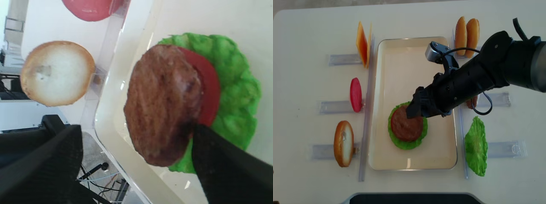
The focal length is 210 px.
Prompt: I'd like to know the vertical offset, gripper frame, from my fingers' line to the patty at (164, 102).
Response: Up: 0.7 inches.

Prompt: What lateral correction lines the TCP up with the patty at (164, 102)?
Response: Right: 0.7 inches.

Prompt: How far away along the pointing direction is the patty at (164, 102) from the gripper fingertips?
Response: About 0.4 inches.

